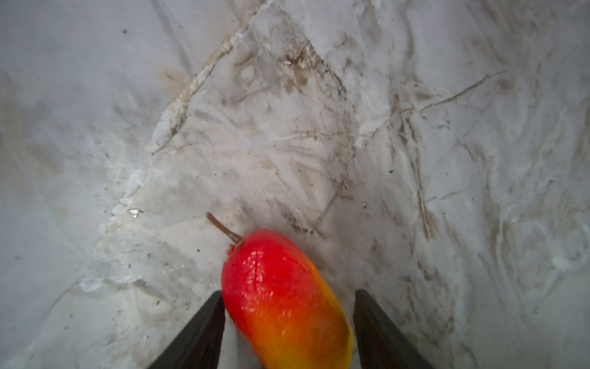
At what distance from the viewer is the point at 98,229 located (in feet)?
0.32

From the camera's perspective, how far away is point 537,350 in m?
0.17

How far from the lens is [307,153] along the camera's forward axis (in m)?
0.12

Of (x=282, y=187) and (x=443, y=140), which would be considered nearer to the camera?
(x=282, y=187)

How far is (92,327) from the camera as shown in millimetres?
95

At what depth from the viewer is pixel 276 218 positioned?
4.63 inches

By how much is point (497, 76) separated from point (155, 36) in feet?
0.76

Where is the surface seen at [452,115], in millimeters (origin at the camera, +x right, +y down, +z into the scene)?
(112, -46, 150)

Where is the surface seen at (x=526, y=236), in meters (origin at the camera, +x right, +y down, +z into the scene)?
(0.182, 0.038, 0.168)

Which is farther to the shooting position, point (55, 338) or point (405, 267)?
point (405, 267)

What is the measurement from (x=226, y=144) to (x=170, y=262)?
6.3 centimetres

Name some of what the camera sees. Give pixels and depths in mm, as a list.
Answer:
- mango (280, 304): 83 mm

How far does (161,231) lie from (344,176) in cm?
10.4

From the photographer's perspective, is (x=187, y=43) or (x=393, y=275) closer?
(x=187, y=43)

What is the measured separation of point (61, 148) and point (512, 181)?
285 mm

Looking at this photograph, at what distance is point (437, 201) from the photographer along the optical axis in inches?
5.75

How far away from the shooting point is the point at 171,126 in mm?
104

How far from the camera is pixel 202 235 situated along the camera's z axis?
0.354ft
